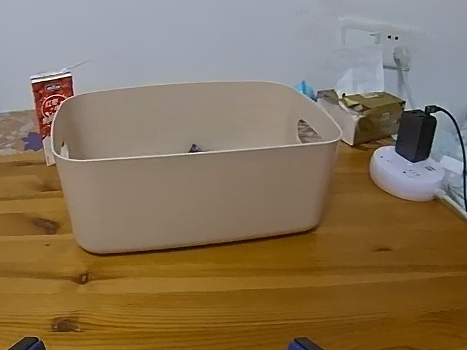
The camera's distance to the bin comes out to 402 millimeters.
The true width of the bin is 265 millimeters.
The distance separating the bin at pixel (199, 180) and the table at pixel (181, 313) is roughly 119 millimeters.
